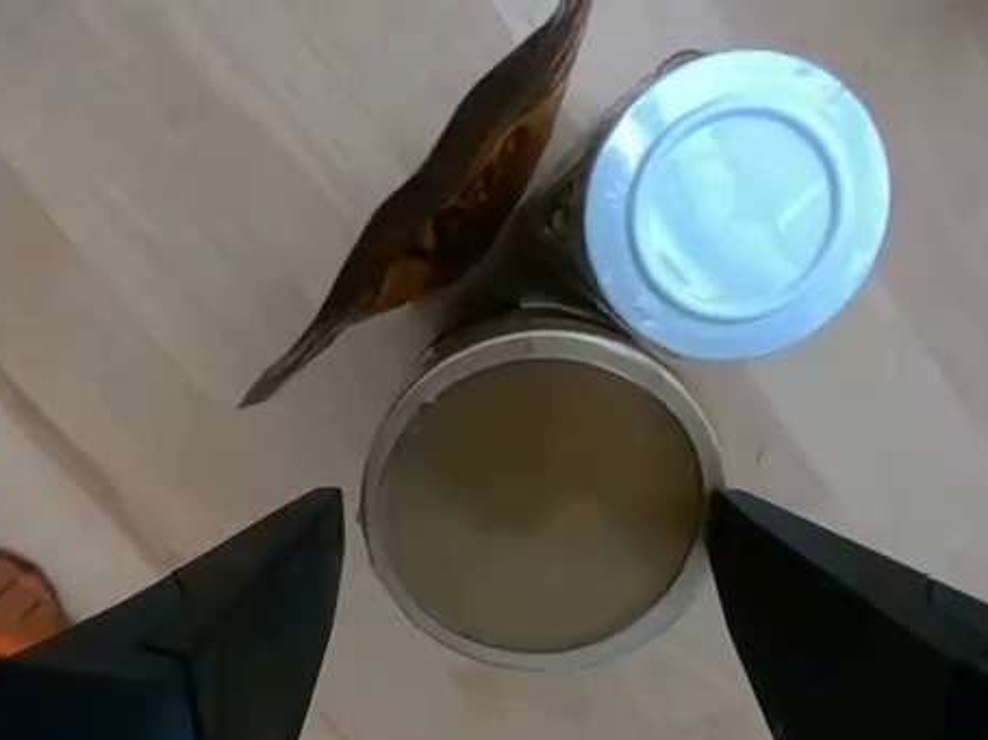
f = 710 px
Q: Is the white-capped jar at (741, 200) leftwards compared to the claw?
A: nope
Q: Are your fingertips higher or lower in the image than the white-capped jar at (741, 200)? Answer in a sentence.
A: The fingertips are lower in the image.
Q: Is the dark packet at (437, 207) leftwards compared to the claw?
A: yep
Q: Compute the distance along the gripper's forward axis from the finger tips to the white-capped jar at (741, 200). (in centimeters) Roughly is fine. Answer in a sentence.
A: The forward offset of the white-capped jar at (741, 200) from the gripper's fingertips along the gripper's axis is 1cm.
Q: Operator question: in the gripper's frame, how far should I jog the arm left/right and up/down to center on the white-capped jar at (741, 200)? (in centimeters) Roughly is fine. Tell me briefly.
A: The gripper should go 3cm to the right and 5cm up.
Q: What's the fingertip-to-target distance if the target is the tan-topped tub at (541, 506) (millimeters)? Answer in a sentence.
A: The distance from the fingertips to the tan-topped tub at (541, 506) is 3mm.
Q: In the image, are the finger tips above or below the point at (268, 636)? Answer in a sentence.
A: In the image, the finger tips are above the point at (268, 636).
